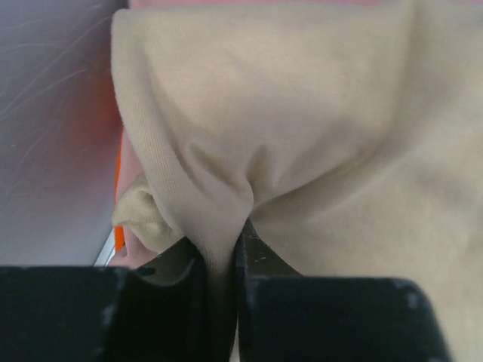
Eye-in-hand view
[request] find the forward offset of the point at (302, 113) from the fingertips along the approach axis
Answer in cm.
[reply] 2.9
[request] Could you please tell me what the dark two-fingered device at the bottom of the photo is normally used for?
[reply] It is a gripper, normally used for grasping and holding objects.
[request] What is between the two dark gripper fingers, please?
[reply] A fold of beige fabric
[request] Left/right offset of the point at (302, 113) with respect to the end effector, in cm? Positive means right.
[reply] +3.4
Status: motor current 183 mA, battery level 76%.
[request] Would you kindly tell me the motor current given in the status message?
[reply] The motor current is 183 mA.
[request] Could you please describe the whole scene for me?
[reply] A piece of soft cream or beige fabric, bunched into folds, is seen close up at a dark gripper. Some pink material lies behind it, with a bit of orange showing at its edge. A smooth grey surface fills the left side of the view.
